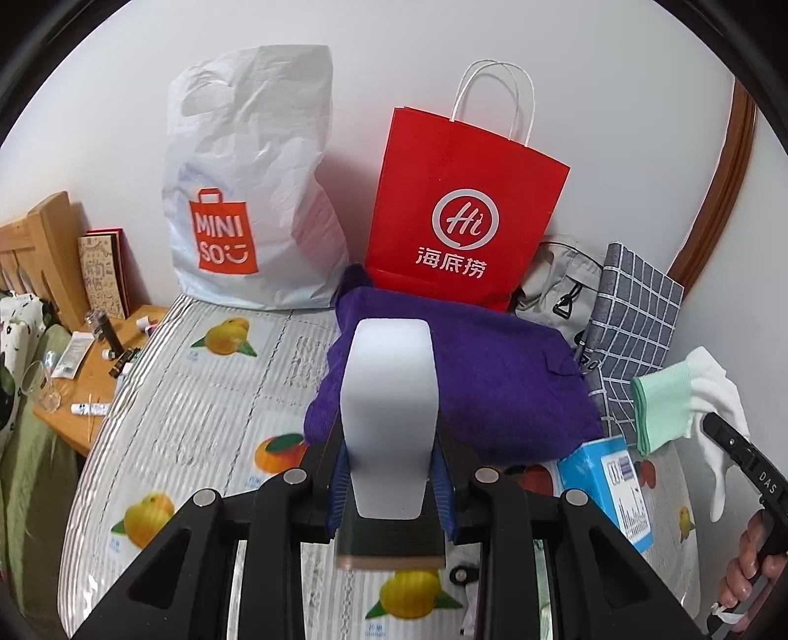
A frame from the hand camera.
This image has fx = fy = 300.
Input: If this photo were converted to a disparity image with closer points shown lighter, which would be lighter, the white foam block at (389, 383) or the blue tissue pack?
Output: The white foam block
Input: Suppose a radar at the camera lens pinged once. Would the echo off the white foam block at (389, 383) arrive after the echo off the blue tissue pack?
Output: No
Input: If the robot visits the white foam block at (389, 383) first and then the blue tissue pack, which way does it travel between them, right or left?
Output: Right
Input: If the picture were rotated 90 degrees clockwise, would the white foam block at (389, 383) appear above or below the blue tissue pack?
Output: Above
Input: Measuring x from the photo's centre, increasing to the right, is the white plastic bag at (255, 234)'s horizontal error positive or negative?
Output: Negative
